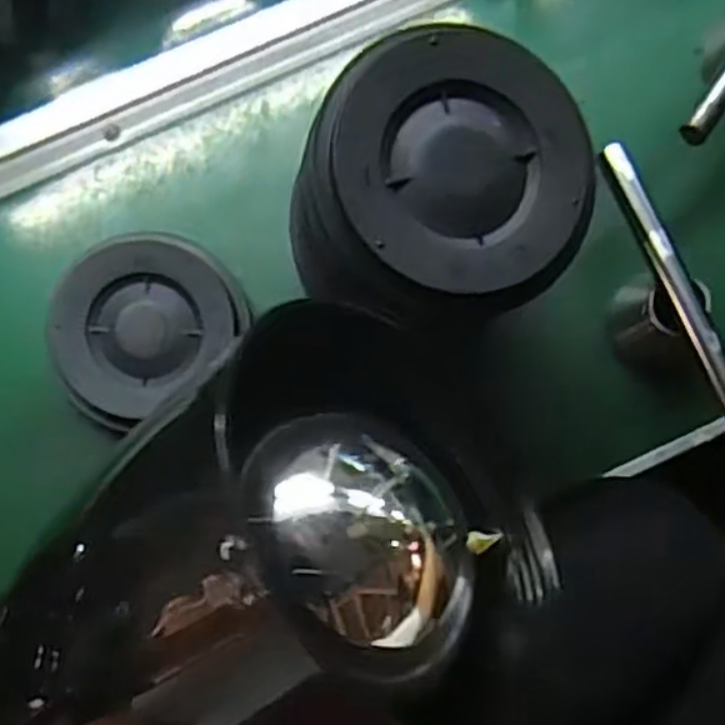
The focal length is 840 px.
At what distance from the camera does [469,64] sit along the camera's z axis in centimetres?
36.9

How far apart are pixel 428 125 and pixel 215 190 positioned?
0.239 metres

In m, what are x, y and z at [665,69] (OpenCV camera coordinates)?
(0.201, -0.191, 0.567)

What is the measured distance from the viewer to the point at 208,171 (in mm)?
576

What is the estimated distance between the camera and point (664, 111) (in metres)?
0.567

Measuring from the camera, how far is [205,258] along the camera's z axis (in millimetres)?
545

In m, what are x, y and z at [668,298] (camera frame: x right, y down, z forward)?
(0.184, -0.038, 0.499)

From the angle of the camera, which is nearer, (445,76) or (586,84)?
(445,76)

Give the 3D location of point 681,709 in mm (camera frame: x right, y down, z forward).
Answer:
(188, 204, 461)

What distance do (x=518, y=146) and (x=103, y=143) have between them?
31.6 centimetres

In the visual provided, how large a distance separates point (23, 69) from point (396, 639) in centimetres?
51.8

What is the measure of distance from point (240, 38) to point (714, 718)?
1.709 ft

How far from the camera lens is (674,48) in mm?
568

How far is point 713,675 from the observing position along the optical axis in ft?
1.511

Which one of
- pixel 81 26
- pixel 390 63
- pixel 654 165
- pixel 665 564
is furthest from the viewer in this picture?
pixel 81 26

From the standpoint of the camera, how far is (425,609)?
0.247 m

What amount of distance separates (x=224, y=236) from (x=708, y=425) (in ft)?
1.111

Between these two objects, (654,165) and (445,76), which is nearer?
(445,76)

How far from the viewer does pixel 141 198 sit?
1.887 feet

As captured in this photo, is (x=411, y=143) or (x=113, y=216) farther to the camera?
(x=113, y=216)

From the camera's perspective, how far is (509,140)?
1.219ft

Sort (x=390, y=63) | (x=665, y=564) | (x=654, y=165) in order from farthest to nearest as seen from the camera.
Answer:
1. (x=654, y=165)
2. (x=665, y=564)
3. (x=390, y=63)
